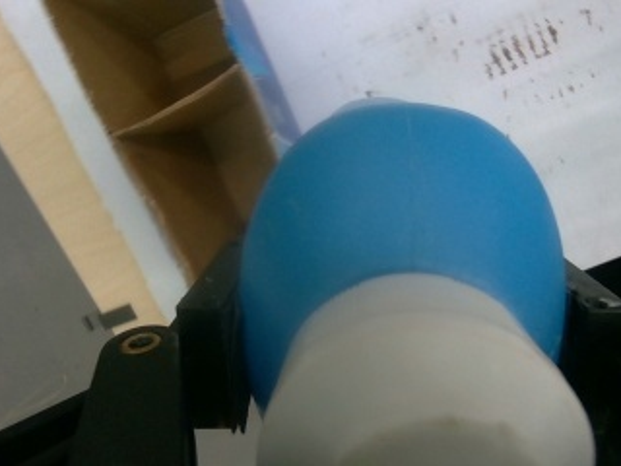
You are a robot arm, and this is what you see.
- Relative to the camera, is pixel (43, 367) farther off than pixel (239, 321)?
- yes
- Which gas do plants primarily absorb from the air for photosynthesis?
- Carbon dioxide
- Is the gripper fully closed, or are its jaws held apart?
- The gripper is not fully closed, as its jaws are held apart by an object between them.
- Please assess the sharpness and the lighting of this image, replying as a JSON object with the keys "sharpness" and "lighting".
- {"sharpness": "somewhat soft", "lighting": "rather dim"}
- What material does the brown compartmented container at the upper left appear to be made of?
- It appears to be made of cardboard.
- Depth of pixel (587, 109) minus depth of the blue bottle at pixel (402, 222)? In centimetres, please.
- ~32.4 cm
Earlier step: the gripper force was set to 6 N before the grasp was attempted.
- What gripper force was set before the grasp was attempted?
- The gripper force was set to 6 N.
